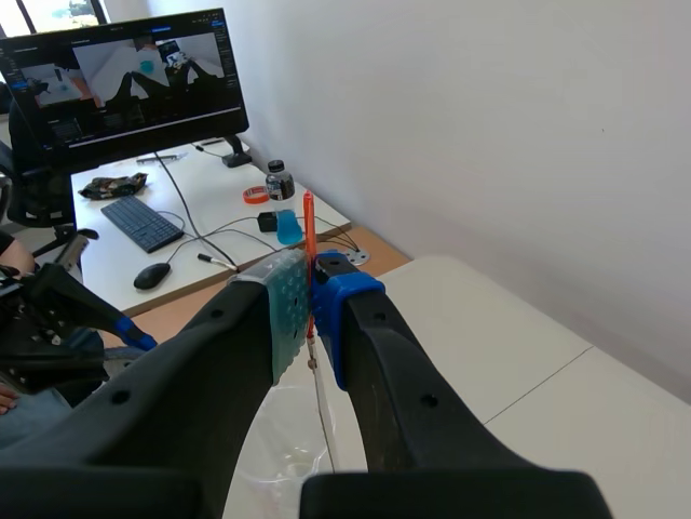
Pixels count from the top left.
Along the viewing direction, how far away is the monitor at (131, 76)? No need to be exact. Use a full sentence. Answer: The monitor at (131, 76) appears at a camera distance of 1.2 meters.
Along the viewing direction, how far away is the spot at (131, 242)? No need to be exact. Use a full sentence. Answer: The spot at (131, 242) appears at a camera distance of 1.2 meters.
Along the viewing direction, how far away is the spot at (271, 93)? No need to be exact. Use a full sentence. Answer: The spot at (271, 93) appears at a camera distance of 1.4 meters.
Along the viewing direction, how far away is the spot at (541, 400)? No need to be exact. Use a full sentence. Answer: The spot at (541, 400) appears at a camera distance of 0.5 meters.
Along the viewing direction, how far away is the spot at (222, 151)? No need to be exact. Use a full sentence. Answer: The spot at (222, 151) appears at a camera distance of 1.8 meters.
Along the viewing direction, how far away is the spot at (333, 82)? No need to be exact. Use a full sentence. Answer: The spot at (333, 82) appears at a camera distance of 1.1 meters.
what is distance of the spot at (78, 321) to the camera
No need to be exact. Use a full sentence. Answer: The distance from the camera to the spot at (78, 321) is 0.3 meters.
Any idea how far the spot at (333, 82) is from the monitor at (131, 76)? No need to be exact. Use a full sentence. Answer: The spot at (333, 82) and the monitor at (131, 76) sit about 0.6 meters from each other.
